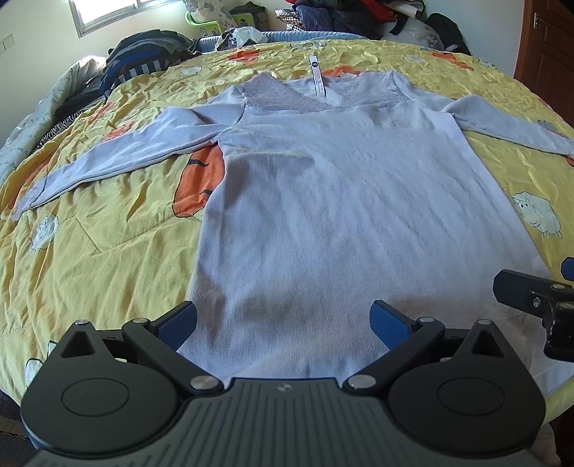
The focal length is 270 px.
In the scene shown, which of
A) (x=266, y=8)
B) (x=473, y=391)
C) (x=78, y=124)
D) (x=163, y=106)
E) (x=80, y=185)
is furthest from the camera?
(x=266, y=8)

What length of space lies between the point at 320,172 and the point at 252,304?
13.7 cm

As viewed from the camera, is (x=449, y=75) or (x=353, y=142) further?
(x=449, y=75)

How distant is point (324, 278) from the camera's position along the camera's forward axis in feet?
0.59

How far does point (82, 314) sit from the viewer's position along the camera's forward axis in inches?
7.01

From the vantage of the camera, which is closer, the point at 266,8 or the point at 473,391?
the point at 473,391

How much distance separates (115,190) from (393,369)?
0.32 m

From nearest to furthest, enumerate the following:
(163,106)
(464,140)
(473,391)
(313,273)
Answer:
(473,391), (313,273), (464,140), (163,106)

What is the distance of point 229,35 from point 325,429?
3.474 feet

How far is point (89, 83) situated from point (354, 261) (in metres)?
1.18

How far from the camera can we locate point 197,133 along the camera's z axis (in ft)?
1.00

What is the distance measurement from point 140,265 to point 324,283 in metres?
0.15

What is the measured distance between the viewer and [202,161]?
0.29 m

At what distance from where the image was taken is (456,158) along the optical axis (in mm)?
242

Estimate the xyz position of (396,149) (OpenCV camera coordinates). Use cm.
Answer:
(11.9, -9.5, 25.6)

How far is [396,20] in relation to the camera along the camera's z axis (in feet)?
3.88

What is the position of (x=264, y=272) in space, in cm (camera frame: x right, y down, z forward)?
(-1.4, 2.4, 18.8)

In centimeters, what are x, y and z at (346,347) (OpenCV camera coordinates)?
(3.8, 6.5, 14.9)

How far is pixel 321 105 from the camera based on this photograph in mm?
326

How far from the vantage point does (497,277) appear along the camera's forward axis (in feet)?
0.38

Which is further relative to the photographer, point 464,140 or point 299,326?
point 464,140

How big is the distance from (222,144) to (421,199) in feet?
0.72

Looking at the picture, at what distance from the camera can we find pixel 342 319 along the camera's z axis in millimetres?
160
